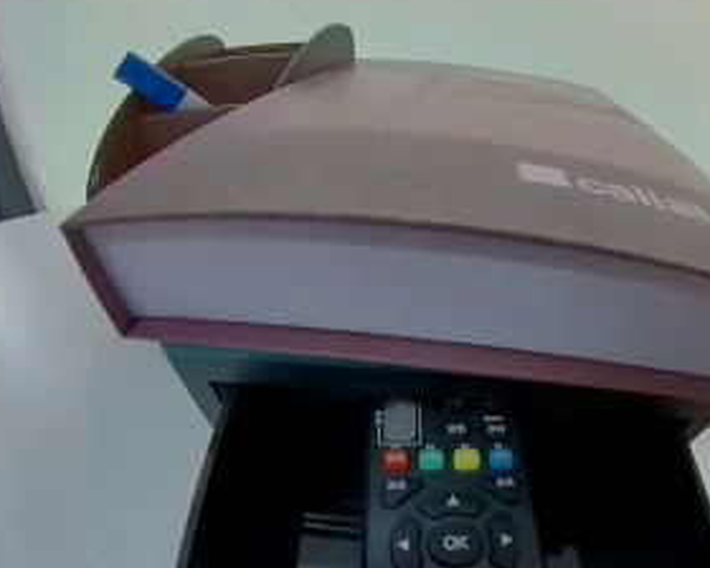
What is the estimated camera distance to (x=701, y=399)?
0.211ft

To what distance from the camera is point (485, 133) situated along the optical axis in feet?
0.342

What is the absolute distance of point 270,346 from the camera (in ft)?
0.277

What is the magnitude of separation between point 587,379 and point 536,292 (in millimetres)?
25

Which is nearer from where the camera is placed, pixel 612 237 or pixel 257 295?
pixel 612 237

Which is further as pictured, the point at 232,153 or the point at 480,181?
the point at 232,153

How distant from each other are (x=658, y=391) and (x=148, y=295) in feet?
0.385

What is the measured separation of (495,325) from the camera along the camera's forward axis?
0.074m

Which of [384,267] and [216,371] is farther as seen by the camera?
[216,371]

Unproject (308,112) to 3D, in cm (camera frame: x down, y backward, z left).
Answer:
(-5.3, -12.4, 1.6)

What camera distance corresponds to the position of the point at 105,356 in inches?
8.00

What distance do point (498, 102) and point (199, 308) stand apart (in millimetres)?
125

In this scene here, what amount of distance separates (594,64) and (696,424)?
0.628m

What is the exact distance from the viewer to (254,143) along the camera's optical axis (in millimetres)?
102

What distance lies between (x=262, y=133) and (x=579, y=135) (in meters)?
0.093

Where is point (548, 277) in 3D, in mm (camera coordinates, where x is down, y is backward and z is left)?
(-3, -63, -34)

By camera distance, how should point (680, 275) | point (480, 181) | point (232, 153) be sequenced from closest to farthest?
1. point (680, 275)
2. point (480, 181)
3. point (232, 153)

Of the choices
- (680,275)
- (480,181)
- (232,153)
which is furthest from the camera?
(232,153)

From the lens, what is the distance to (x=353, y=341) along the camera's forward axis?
8.3cm

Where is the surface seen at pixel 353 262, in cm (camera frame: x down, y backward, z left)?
(-0.4, -7.2, 0.0)

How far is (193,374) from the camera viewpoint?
0.321 feet

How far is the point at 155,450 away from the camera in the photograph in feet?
0.521

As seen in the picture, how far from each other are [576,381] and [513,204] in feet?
0.129
